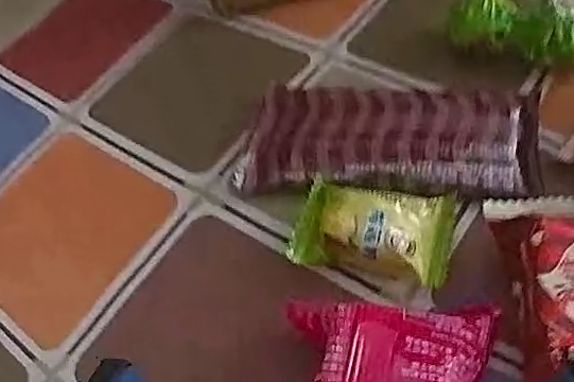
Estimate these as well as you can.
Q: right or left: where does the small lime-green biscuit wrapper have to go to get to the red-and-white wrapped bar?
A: right
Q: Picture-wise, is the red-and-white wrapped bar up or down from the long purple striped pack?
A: down
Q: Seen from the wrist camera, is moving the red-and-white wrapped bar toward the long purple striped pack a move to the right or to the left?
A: left
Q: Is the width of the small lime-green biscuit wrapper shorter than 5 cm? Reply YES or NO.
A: YES
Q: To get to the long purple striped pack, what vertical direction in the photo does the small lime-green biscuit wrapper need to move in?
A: up
